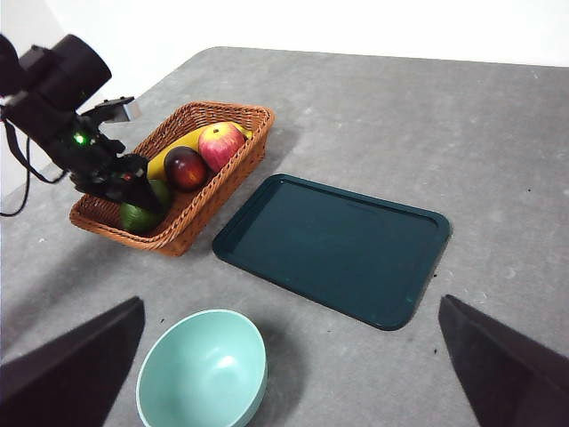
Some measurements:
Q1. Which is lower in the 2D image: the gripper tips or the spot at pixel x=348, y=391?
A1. the spot at pixel x=348, y=391

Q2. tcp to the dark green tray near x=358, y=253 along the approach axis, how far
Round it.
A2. 32 cm

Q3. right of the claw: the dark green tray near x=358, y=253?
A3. yes

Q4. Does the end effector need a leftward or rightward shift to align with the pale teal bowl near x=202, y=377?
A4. left

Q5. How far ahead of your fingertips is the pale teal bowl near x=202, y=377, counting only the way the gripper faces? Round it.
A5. 21 cm

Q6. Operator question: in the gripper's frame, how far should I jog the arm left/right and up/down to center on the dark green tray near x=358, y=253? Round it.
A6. right 8 cm, down 15 cm

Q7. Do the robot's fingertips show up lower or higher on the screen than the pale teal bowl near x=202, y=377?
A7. higher

